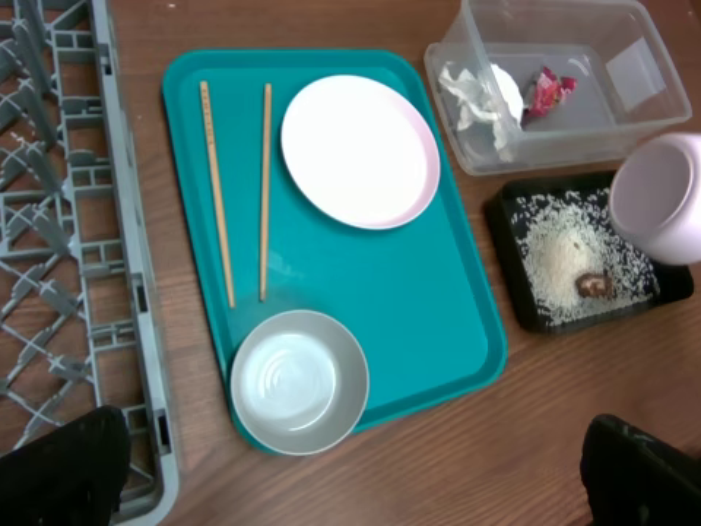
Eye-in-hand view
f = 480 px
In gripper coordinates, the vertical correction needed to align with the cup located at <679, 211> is 0.06 metres down.
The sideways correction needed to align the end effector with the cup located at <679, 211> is 0.26 metres to the right.
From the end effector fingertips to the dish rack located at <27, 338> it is 0.39 metres.
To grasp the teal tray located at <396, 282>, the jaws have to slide right.
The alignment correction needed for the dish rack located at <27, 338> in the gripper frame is 0.26 metres to the left and 0.15 metres down.
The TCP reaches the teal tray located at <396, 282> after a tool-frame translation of 0.04 metres to the right, 0.17 metres down and 0.38 metres forward.
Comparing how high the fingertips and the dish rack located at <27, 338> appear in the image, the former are lower.
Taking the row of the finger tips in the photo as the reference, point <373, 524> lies below it.
